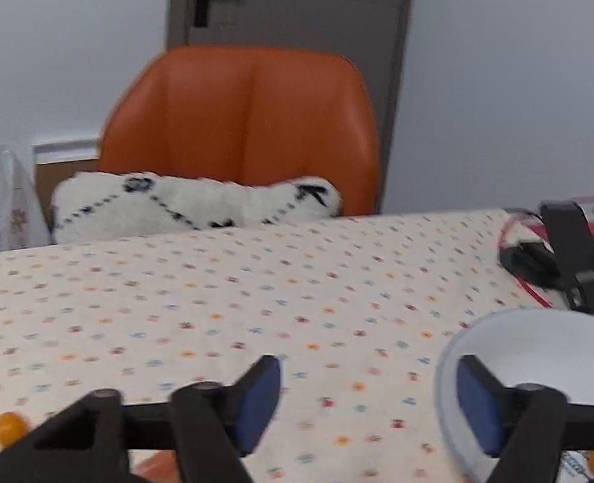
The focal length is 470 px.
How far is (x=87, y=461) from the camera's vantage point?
0.068 m

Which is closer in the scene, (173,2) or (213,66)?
(213,66)

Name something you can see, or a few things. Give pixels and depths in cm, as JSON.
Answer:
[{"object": "tablecloth", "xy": [187, 300], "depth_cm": 37.3}]

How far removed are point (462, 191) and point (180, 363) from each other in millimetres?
1289

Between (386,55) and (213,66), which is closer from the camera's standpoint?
(213,66)

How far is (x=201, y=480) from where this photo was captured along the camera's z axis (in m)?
0.068

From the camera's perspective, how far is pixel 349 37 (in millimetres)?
1606

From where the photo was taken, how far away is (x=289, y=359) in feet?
1.036

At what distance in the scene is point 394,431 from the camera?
0.852 feet

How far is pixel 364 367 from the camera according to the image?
0.311 metres

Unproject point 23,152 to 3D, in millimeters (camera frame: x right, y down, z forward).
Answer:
(-981, -313, 1439)

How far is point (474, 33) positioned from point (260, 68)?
84.9cm

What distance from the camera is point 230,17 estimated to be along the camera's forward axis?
4.801ft

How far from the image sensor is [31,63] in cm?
133.5

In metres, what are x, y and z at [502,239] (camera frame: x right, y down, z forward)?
(0.233, -0.003, 0.500)

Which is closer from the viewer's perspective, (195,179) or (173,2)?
(195,179)

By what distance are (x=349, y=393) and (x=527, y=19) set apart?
118.1 centimetres

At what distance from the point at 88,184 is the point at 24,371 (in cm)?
48.9
